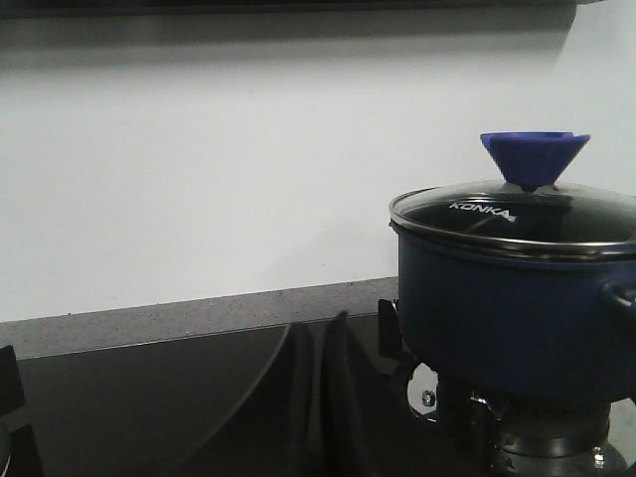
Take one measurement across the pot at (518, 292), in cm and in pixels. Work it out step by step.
Real size ≈ 14.2 cm
Edges: (513, 133), (513, 396)
Size in pixels = 396 − 133 = 263 px
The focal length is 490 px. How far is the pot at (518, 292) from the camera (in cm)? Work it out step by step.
Depth = focal length × real size / size in pixels = 490 × 14.2 / 263 = 26.5 cm
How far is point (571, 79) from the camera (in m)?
0.565
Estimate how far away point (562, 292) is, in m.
0.236
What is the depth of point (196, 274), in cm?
55.6
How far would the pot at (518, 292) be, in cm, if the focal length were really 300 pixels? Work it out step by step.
Depth = focal length × real size / size in pixels = 300 × 14.2 / 263 = 16.2 cm
